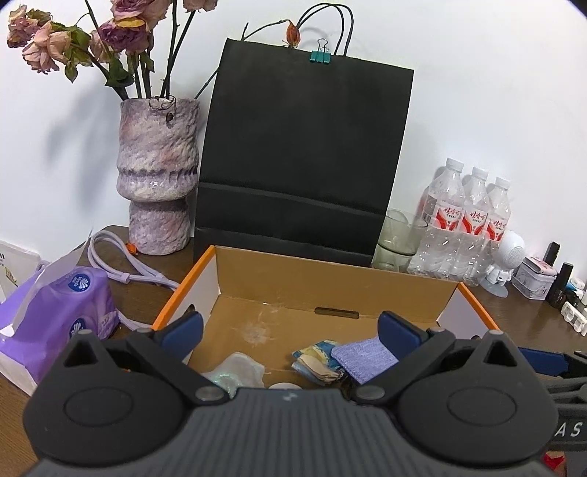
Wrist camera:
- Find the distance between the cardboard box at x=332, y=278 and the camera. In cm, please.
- Roughly 32.5 centimeters from the viewpoint.
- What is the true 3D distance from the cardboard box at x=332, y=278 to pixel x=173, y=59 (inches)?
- They're about 13.6 inches apart.
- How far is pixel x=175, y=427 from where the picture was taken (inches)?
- Depth: 1.7 inches.
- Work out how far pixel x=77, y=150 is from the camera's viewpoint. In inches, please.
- Pixel x=77, y=150 sits about 17.1 inches away.
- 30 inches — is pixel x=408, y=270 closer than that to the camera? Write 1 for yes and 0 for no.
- 1
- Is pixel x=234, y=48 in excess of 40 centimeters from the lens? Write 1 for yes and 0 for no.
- 0
